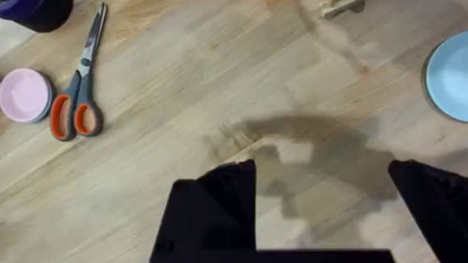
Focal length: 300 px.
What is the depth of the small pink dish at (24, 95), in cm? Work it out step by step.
Real size ≈ 8.0 cm
Edge pixels: (16, 120), (35, 70)
Size in the image = √((35 - 16)² + (120 - 70)²) = 53 px
Distance = focal length · real size / size in the image = 300 · 8.0 / 53 = 45.3 cm
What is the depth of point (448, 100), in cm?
37.3
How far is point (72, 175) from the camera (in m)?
0.441
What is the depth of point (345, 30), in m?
0.396
